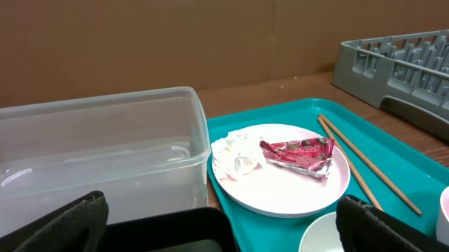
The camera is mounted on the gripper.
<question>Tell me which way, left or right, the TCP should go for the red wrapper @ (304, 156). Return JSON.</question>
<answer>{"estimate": "right"}</answer>
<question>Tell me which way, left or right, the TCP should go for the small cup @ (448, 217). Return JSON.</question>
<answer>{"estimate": "right"}</answer>
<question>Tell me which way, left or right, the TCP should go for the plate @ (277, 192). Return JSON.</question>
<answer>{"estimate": "right"}</answer>
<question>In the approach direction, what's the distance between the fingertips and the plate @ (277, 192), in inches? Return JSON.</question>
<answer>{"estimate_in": 6.5}</answer>
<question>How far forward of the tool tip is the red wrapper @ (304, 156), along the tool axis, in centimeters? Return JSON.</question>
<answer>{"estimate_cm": 20.1}</answer>
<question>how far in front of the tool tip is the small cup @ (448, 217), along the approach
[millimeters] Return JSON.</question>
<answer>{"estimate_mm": 91}</answer>
